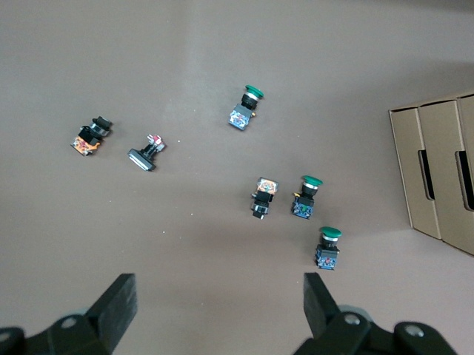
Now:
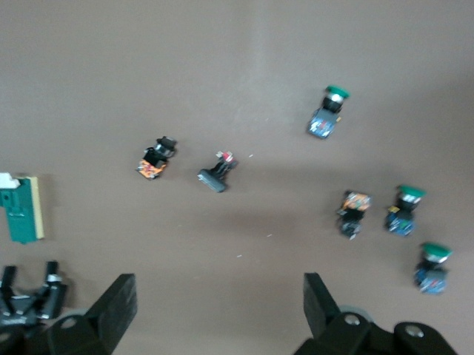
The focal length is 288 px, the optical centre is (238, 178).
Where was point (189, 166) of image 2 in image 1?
[122, 146]
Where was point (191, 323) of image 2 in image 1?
hidden
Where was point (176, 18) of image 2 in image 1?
[119, 13]
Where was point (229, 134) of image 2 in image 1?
[161, 121]
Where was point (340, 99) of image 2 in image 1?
[255, 97]
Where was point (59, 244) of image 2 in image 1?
out of view
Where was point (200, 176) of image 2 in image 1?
[130, 155]
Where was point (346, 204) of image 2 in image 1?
[257, 189]
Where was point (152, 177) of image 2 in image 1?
[85, 153]
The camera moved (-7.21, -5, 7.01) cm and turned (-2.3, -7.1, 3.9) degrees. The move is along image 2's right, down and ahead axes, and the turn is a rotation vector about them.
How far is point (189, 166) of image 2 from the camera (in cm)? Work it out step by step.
Match in image 1: (122, 146)
Lens distortion: small
Corrected for the turn = (122, 146) rotated by (2.3, 7.1, -3.9) degrees = (159, 142)
Shift in x = 159 - 189 = -30 px
Pixels from centre = 159 - 238 = -79 px
Depth = (focal length * move right - pixels from centre * move ahead) / shift = (288 * (-7.21) - (-79) * 7.01) / (-30) = (-2076.48 - (-553.79)) / (-30) = -1522.69 / (-30) = 50.8 cm
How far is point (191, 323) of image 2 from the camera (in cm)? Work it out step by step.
Match in image 1: hidden, so can't triangulate
Depth by eye: about 55.5 cm
